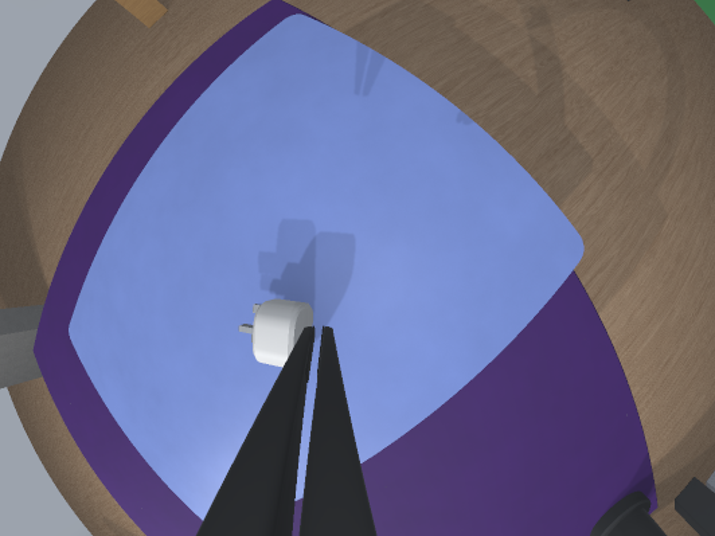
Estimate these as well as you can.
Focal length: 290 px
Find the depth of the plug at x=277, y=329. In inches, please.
6.3

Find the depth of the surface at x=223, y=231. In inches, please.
8.4

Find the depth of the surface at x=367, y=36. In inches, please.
32.3

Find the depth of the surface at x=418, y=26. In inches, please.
31.3

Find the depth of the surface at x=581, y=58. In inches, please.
27.7

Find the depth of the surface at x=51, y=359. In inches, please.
10.7

